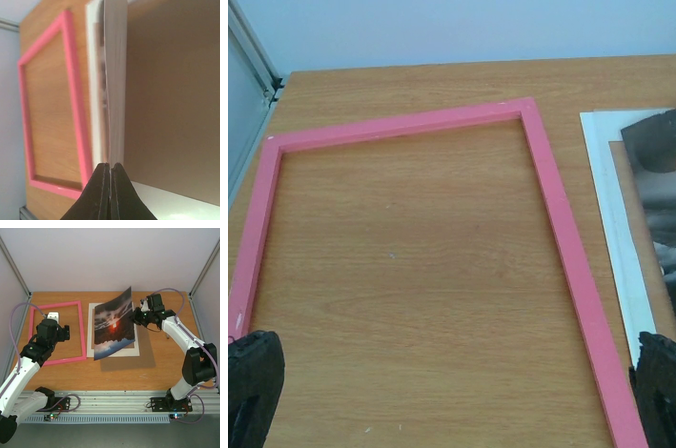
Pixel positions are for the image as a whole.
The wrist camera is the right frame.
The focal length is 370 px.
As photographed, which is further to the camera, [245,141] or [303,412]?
[245,141]

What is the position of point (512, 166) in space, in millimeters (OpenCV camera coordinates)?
(68, -65, 419)

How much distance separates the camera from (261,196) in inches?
16.30

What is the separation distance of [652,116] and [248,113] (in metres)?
0.546

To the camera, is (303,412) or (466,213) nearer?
(303,412)

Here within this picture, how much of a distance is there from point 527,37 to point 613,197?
258mm

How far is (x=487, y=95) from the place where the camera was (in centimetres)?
48.7

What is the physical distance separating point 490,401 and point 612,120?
34.2 cm

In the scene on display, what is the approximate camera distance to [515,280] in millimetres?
348

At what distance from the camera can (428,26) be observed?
49.0 centimetres

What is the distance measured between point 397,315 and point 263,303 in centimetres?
13.4

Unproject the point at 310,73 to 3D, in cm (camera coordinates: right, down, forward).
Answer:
(-21.0, -22.3, 55.2)

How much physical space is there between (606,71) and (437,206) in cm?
30.0

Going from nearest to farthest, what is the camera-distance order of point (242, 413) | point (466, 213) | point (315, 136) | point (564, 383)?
point (242, 413)
point (564, 383)
point (466, 213)
point (315, 136)

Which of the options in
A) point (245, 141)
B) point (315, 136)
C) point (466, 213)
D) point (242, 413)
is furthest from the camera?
point (245, 141)

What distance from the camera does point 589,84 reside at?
0.479 meters

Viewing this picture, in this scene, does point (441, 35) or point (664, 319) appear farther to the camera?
point (441, 35)

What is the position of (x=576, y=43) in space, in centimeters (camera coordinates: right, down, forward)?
(16.8, -24.4, 49.8)

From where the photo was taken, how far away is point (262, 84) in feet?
1.860

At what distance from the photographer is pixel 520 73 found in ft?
1.652

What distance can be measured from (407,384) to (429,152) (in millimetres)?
256

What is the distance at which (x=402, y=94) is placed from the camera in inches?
19.90

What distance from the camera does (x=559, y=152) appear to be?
42.3 cm
